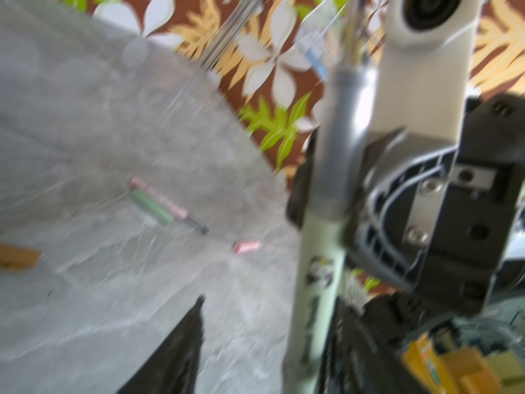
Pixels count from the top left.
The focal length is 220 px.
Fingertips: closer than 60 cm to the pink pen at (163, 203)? yep
